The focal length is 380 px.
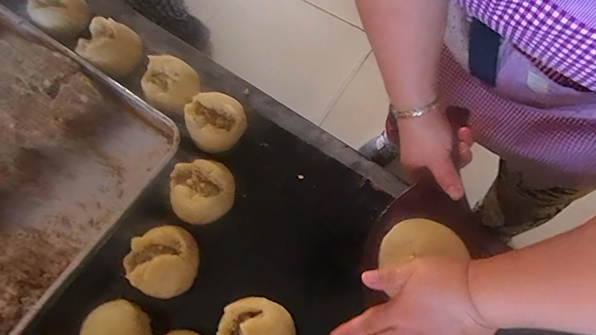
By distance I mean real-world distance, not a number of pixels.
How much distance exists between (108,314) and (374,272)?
28.5cm

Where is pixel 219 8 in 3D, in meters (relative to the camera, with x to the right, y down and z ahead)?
(-0.301, -0.612, 1.457)

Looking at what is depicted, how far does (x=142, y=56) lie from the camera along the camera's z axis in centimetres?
55.2

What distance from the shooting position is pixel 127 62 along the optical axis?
53.9 cm

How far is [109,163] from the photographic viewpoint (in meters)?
0.520

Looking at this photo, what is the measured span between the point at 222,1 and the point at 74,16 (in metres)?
0.969

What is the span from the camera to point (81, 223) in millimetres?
501

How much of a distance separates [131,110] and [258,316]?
320mm

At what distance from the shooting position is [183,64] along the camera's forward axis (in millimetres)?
513

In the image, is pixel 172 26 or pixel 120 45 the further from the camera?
pixel 172 26

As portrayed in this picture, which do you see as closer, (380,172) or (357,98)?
(380,172)

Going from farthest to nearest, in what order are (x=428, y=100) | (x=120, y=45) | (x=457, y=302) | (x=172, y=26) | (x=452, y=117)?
(x=172, y=26), (x=120, y=45), (x=452, y=117), (x=428, y=100), (x=457, y=302)

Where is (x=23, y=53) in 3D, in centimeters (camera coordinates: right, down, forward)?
(-36.8, -15.4, 52.8)

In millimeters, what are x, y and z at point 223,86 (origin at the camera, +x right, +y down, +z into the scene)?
(-107, -118, 557)

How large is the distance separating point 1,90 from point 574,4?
62.3 cm

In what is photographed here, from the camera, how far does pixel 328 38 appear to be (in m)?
1.819

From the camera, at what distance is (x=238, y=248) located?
48.1cm

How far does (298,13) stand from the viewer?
174.7cm

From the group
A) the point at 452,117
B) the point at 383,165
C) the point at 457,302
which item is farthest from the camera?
the point at 383,165

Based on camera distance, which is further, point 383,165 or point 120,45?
point 383,165

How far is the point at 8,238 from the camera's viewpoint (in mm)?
499

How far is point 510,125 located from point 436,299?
1.106 ft

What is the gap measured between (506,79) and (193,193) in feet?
1.218
